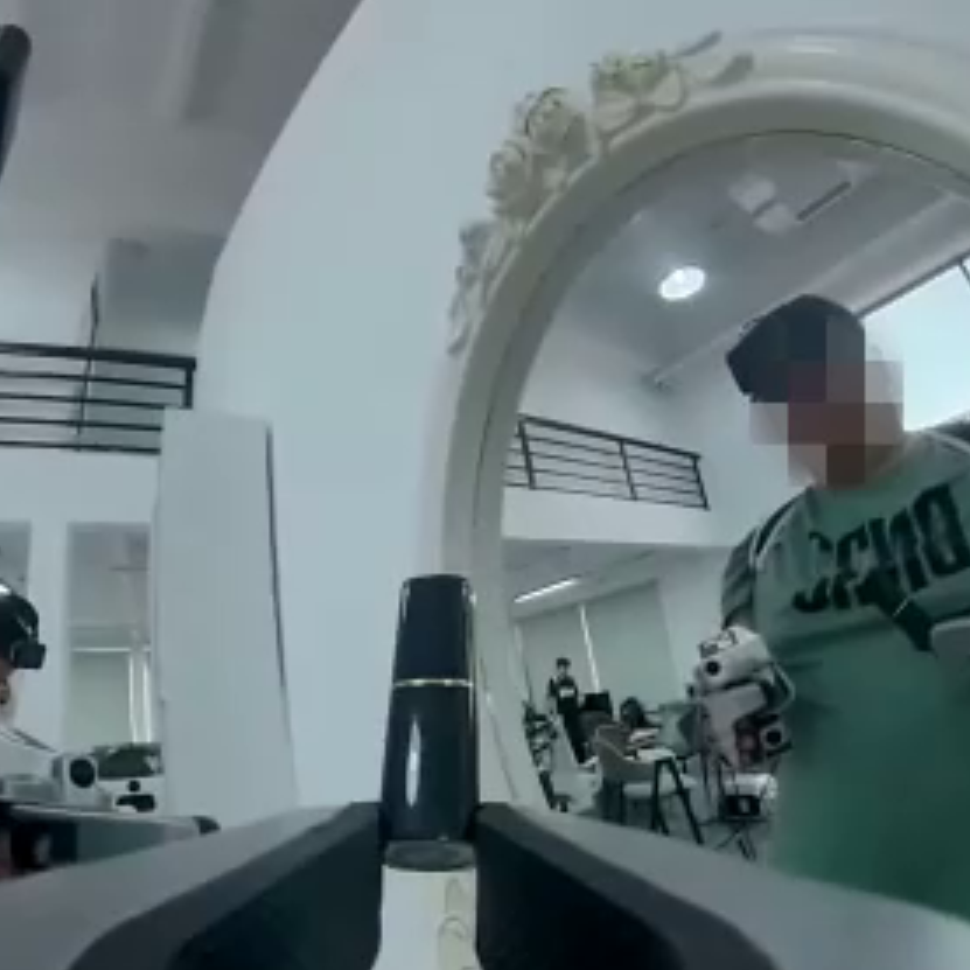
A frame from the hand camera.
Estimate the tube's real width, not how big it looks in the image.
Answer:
about 2.0 cm
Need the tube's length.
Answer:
about 6.6 cm
